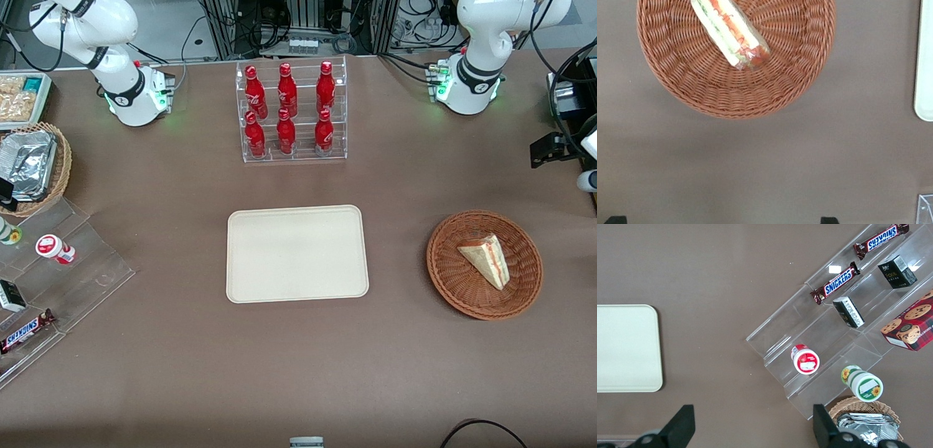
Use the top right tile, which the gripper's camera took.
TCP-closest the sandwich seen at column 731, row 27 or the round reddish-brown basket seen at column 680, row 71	the sandwich
